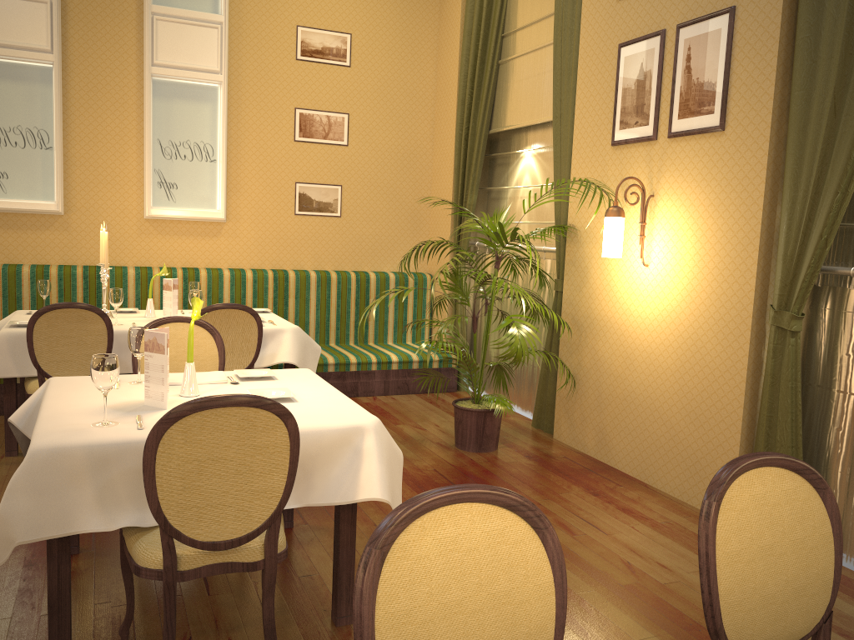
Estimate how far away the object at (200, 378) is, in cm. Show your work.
Endpoints: (168, 379), (227, 377)
True size ≈ 24.5 cm
Size in pixels = √((227 − 168)² + (379 − 377)²) = 59 px
Focal length ≈ 740 px
Depth = focal length × true size ÷ size in pixels = 740 × 24.5 ÷ 59 = 307.3 cm
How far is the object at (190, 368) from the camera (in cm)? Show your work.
Endpoints: (193, 298), (189, 397)
True size ≈ 38.6 cm
Size in pixels = √((193 − 189)² + (397 − 298)²) = 99 px
Depth = focal length × true size ÷ size in pixels = 740 × 38.6 ÷ 99 = 288.5 cm
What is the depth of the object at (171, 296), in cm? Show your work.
Endpoints: (170, 278), (170, 316)
True size ≈ 26.0 cm
Size in pixels = 316 − 278 = 38 px
Depth = focal length × true size ÷ size in pixels = 740 × 26.0 ÷ 38 = 506.3 cm
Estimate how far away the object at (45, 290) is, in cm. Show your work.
Endpoints: (44, 279), (44, 306)
True size ≈ 18.3 cm
Size in pixels = 306 − 279 = 27 px
Depth = focal length × true size ÷ size in pixels = 740 × 18.3 ÷ 27 = 501.6 cm
